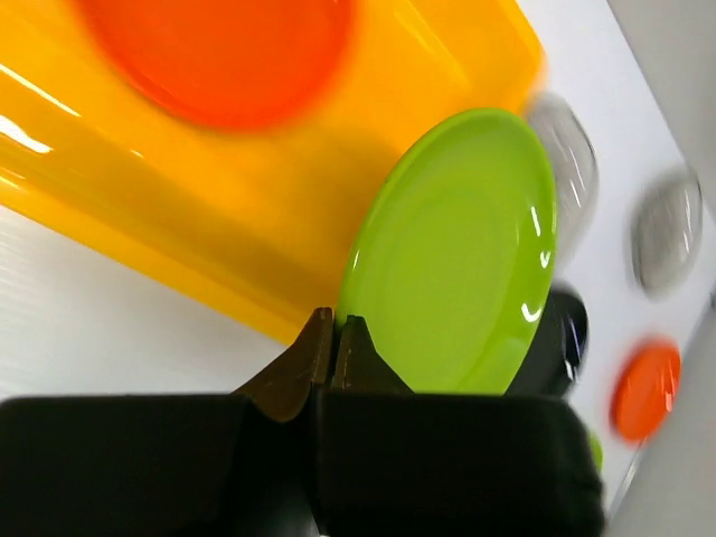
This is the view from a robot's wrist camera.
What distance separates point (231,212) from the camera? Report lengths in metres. approximately 0.260 metres
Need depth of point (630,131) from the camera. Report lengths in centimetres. approximately 46.1 centimetres
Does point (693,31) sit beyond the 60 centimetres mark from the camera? no
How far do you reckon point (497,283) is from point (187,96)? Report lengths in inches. approximately 7.4 inches
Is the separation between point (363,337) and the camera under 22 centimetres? yes
